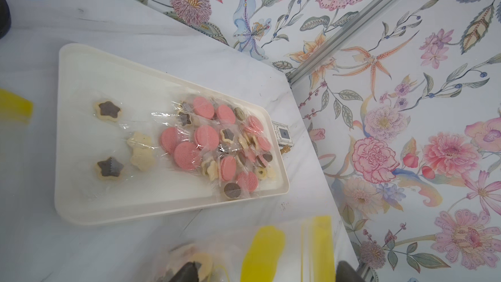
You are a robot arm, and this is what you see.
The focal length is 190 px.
[request] Tell me: is the tray at (85,211) closer to or farther from the camera than the cookies?
[reply] closer
[request] Based on this photo, does the end effector appear left of the tray at (85,211)?
[reply] no
[request] Based on the image, should the gripper go left or right to approach the cookies?
[reply] left
[request] To place the cookies at the tray at (85,211), would a person move it down or up in the picture?
[reply] down
